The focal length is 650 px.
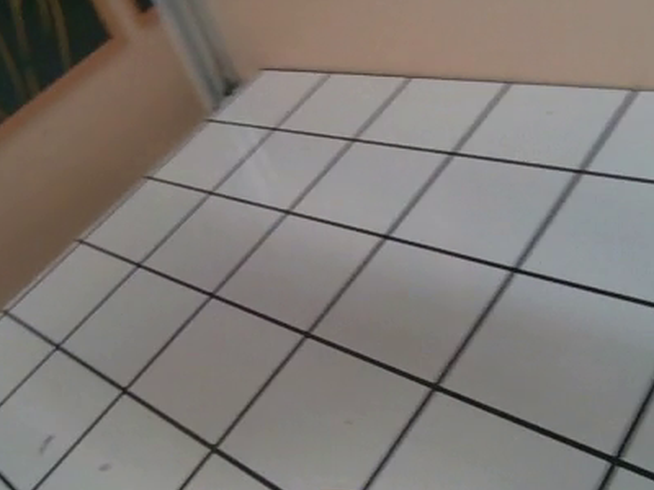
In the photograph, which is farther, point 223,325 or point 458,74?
point 458,74

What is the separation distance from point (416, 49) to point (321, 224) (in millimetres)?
210

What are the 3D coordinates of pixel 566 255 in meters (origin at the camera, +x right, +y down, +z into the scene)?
(0.150, 0.008, 0.427)

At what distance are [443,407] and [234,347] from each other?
0.158 metres

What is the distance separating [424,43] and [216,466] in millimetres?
422

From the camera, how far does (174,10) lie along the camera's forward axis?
73.8 cm

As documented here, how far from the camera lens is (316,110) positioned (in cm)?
66.1

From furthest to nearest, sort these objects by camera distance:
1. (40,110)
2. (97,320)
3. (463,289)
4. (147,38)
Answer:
(147,38) → (40,110) → (97,320) → (463,289)

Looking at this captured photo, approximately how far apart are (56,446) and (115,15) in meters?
0.476

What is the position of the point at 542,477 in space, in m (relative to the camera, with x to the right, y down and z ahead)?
(0.107, 0.116, 0.326)

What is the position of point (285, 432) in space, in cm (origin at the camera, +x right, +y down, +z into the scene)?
(-2.6, 11.5, 38.9)

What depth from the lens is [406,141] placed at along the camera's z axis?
0.573 m

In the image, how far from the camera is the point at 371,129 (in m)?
0.604

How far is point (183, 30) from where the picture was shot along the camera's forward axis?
75.5cm

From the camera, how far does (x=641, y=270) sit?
402mm

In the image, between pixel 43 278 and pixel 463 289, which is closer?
pixel 463 289

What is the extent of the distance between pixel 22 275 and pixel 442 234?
451mm

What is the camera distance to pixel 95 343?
502 mm

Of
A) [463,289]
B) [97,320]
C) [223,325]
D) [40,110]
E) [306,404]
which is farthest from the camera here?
[40,110]

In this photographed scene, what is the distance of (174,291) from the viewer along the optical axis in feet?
1.709

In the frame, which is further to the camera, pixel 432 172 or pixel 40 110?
pixel 40 110

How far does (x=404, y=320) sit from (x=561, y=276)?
99 mm

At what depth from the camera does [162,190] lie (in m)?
0.646
